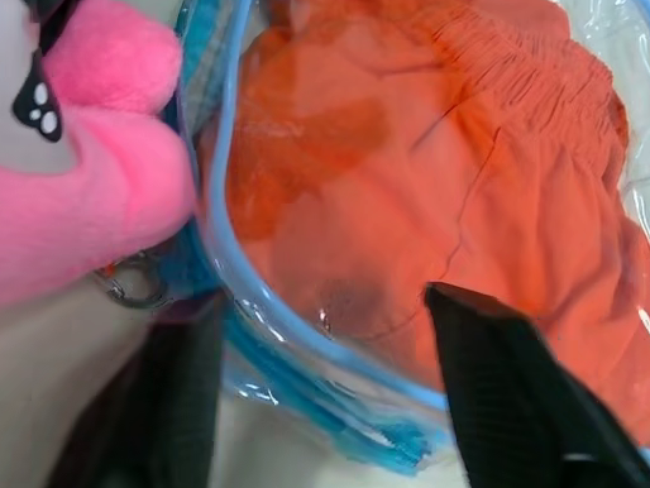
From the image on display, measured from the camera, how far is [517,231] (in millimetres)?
163

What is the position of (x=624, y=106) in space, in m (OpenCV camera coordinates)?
(0.125, -0.057, 0.212)

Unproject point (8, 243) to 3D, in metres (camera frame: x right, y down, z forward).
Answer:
(-0.050, 0.000, 0.076)

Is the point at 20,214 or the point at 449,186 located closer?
the point at 20,214

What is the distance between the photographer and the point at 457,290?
0.332 ft

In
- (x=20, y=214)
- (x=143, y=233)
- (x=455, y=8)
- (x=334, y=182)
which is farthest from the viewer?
(x=455, y=8)

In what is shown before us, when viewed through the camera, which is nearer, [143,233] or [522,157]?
[143,233]

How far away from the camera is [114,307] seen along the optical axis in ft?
0.444

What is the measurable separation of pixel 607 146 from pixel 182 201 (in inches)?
6.65

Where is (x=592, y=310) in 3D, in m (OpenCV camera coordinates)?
(0.083, 0.021, 0.155)

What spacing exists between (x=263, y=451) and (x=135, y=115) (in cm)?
8.7

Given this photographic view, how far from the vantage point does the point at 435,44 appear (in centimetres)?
18.3

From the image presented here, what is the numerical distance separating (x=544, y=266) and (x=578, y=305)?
0.051 ft

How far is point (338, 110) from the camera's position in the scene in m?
0.154

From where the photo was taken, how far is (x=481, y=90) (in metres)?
0.179

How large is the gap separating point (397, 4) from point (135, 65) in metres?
0.112

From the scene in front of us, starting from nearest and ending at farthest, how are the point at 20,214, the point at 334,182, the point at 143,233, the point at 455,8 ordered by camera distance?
1. the point at 20,214
2. the point at 143,233
3. the point at 334,182
4. the point at 455,8

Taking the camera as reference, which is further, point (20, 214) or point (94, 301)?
point (94, 301)

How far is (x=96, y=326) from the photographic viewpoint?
0.131 meters

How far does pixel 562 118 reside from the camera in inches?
7.37

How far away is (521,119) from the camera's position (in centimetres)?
17.9

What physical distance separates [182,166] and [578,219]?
0.132 metres

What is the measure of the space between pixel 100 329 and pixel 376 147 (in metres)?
0.094
